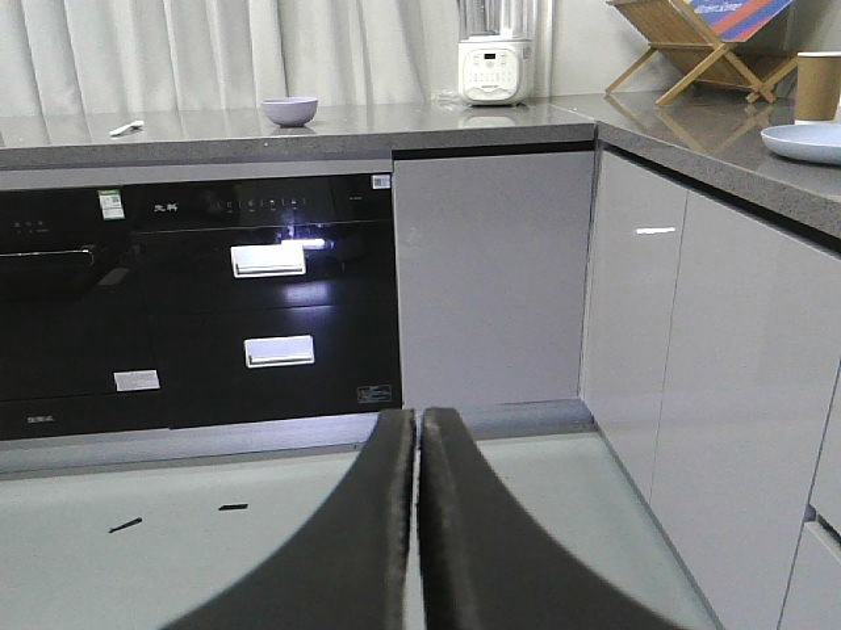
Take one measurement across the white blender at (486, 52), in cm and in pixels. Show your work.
Real size ≈ 19.3 cm
Endpoints: (459, 52), (532, 52)
Apparent size = 532 - 459 = 73 px
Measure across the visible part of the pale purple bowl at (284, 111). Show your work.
Real size ≈ 11.5 cm
Endpoints: (263, 111), (314, 111)
Apparent size = 314 - 263 = 51 px
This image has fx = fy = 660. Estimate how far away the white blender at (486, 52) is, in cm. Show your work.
Depth = focal length * real size / apparent size = 660 * 19.3 / 73 = 174.5 cm
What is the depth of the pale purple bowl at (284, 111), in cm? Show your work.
Depth = focal length * real size / apparent size = 660 * 11.5 / 51 = 148.8 cm
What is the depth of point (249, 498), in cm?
156.2
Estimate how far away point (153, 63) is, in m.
1.919
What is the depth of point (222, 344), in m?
1.583
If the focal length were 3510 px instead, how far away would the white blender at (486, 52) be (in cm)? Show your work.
Depth = focal length * real size / apparent size = 3510 * 19.3 / 73 = 928.0 cm
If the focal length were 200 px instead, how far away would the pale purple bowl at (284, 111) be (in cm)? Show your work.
Depth = focal length * real size / apparent size = 200 * 11.5 / 51 = 45.1 cm
